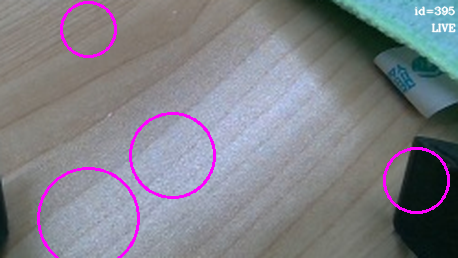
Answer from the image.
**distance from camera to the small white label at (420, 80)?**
About 10.7 centimetres.

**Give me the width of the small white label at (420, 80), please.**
About 1.1 centimetres.

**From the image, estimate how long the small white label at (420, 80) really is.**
About 2.3 centimetres.

